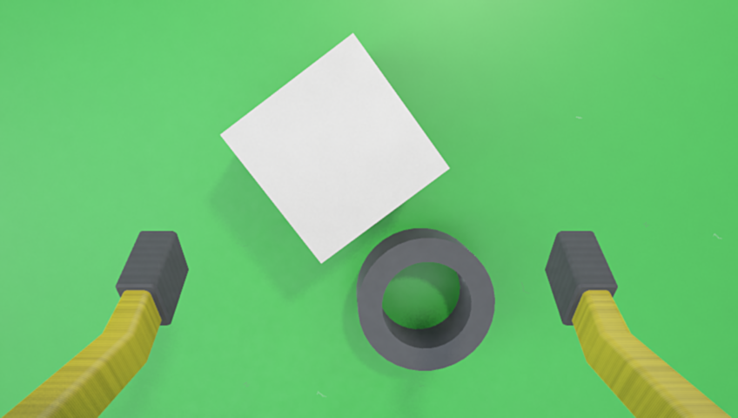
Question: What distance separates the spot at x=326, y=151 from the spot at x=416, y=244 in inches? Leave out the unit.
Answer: 2.1

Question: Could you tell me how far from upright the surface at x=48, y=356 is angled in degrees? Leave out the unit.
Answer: 90

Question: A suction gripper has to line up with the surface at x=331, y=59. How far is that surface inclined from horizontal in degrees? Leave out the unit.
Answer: 0

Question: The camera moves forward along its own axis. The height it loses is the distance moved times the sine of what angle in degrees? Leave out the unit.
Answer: 81

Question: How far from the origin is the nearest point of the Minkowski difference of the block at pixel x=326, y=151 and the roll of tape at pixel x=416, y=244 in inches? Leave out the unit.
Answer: 0.6

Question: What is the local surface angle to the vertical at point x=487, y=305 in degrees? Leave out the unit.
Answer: 90

